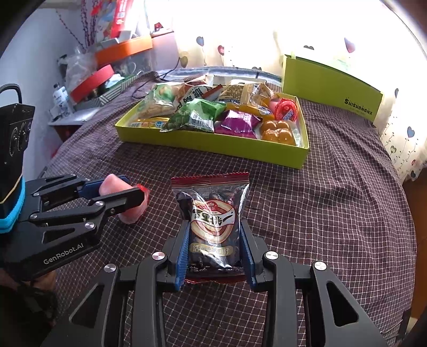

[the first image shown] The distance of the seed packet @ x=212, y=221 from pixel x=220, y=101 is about 7.1 inches.
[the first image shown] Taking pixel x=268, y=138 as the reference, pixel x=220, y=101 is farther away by 1.2 inches.
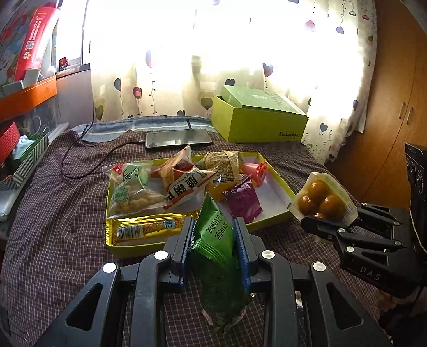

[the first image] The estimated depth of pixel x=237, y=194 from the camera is 5.0 inches.
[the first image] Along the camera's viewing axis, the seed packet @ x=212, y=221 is 4.4 inches out.
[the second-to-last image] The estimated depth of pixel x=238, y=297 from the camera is 4.1 inches.
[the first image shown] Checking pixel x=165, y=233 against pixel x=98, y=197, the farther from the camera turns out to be pixel x=165, y=233.
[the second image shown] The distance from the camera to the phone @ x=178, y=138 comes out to 16.0 inches.
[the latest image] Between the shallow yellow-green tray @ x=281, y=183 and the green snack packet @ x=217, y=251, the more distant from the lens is the shallow yellow-green tray.
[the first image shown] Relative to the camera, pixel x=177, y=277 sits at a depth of 2.6 inches.
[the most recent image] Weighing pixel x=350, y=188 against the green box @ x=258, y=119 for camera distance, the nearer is the green box @ x=258, y=119.
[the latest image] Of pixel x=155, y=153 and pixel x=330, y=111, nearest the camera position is pixel x=155, y=153.
